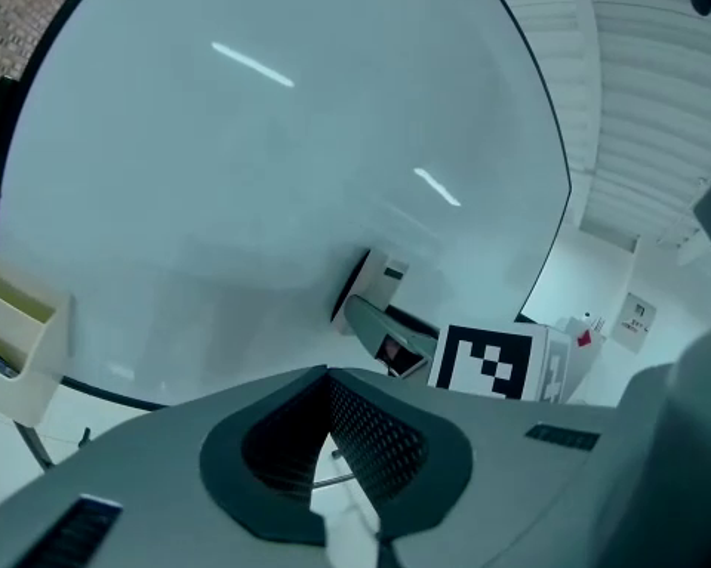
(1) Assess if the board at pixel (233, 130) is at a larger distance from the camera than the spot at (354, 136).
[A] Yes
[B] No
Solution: B
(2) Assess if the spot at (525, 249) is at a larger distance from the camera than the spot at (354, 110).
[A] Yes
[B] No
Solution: A
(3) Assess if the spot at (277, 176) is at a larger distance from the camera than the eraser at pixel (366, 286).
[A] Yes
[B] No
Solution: B
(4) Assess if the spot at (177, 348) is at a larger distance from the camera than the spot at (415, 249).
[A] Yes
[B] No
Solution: B
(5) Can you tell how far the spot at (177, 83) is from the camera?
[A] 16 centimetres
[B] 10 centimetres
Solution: B
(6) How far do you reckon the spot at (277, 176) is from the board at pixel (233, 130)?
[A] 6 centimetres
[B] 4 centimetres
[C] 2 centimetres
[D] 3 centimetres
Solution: A
